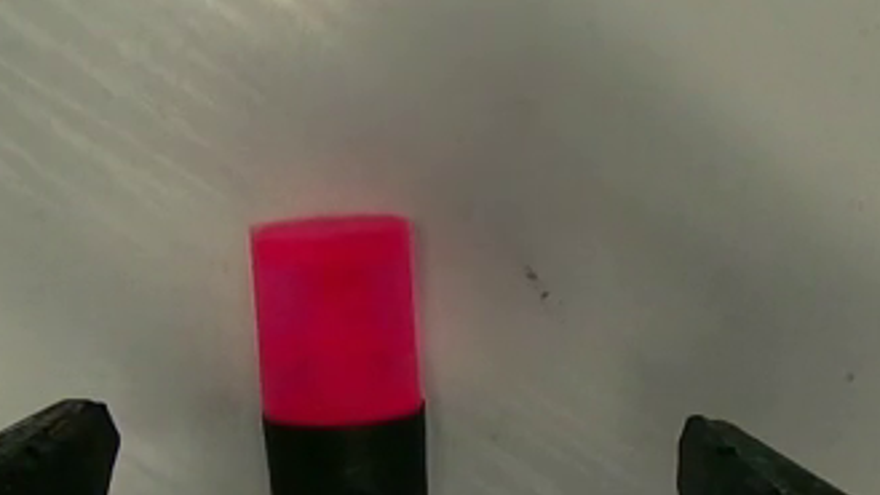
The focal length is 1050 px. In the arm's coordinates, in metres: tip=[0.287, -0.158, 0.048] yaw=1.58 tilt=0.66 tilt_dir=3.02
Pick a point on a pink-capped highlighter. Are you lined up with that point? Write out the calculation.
Pink-capped highlighter: at (333, 279)
Where the gripper would land if it went straight down: (379, 388)
Error right in the picture ≈ -0.007 m
Error up in the picture ≈ 0.018 m
Picture right, in the arm's axes = (cos(yaw), sin(yaw)) = (cos(1.58), sin(1.58)) = (-0.009, 1.000)
Picture up, in the arm's axes = (-sin(yaw), cos(yaw)) = (-1.000, -0.009)
Move = error right · picture right + error up · picture up = -0.007 · (-0.009, 1.000) + 0.018 · (-1.000, -0.009) = (-0.018, -0.007) m
New position = tip + move = (0.287, -0.158) + (-0.018, -0.007) = (0.269, -0.165) m
Length of the move = √((-0.018)² + (-0.007)²) = 0.019 m
Lined up (within 0.02 m)? 0.019 < 0.02, so yes
